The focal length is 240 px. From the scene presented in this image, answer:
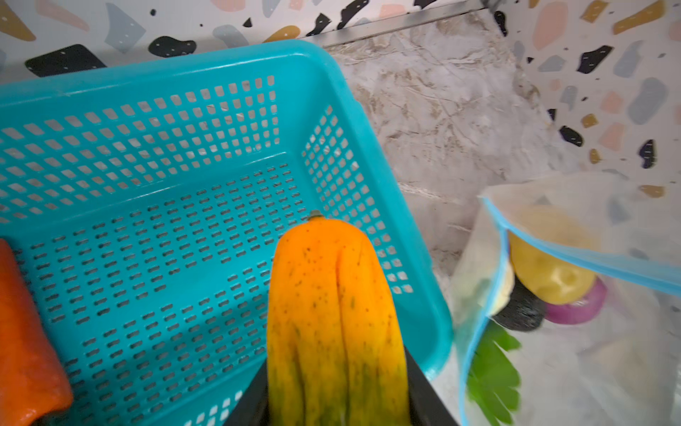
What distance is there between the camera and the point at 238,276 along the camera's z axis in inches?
9.61

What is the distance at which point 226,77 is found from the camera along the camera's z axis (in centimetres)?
18.7

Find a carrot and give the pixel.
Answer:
[26,332]

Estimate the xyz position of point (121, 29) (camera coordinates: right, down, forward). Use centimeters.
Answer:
(-21.5, -18.2, 24.0)

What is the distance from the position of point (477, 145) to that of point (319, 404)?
401 mm

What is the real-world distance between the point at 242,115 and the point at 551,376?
0.47 m

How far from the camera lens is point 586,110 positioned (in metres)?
0.43

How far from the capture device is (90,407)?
19.7 cm

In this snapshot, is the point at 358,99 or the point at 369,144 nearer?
the point at 369,144

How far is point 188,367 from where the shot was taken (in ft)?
0.72

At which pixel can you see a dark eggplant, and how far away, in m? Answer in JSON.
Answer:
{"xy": [523, 313], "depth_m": 0.266}

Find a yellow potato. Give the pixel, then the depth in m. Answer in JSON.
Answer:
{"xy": [549, 272], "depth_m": 0.240}

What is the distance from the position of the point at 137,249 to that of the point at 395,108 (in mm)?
342

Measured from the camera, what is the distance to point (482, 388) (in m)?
0.17

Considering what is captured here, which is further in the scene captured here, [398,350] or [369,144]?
[369,144]

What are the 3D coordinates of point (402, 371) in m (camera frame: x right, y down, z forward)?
(0.019, 0.040, 0.070)

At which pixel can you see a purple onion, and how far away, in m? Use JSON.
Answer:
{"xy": [585, 306], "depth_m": 0.260}

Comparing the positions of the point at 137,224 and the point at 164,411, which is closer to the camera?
the point at 164,411

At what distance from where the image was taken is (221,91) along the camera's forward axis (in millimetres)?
196

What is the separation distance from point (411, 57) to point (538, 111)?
0.24 metres

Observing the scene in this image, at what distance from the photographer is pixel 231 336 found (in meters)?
0.23
